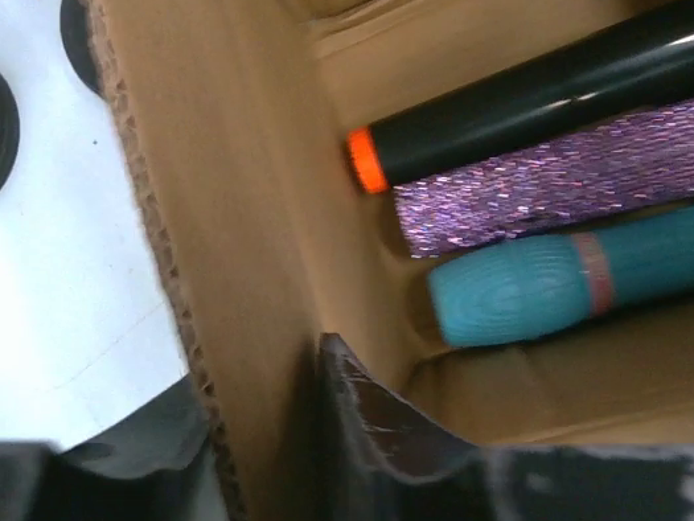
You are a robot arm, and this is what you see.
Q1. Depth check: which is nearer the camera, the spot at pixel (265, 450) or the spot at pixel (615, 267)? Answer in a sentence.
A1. The spot at pixel (265, 450) is closer to the camera.

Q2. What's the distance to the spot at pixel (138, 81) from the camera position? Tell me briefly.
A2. Roughly 0.088 m from the viewpoint.

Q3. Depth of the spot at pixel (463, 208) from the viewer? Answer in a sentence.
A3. Its depth is about 0.261 m.

